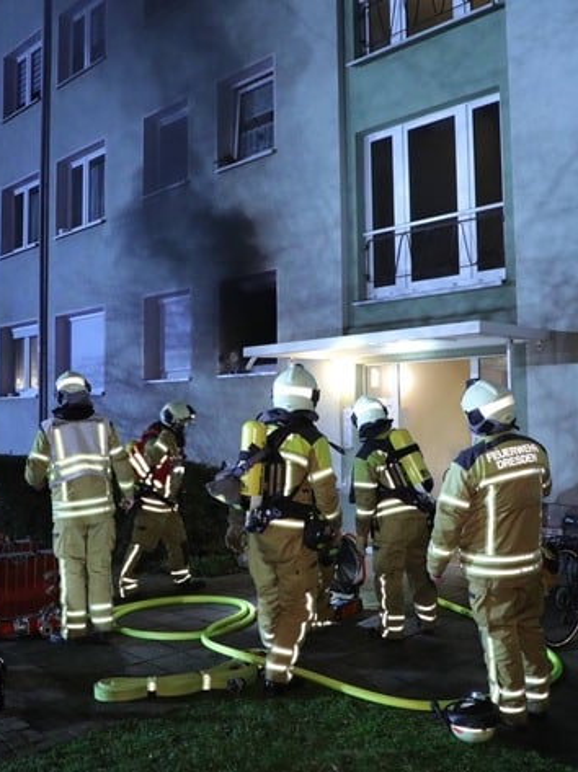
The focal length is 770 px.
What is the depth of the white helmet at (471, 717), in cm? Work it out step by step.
Edges: (449, 731), (496, 708)
True span ≈ 27.9 cm
Span in pixels = sqrt((496 - 449)^2 + (731 - 708)^2) = 52 px
Depth = focal length * true span / span in pixels = 770 * 27.9 / 52 = 413.1 cm
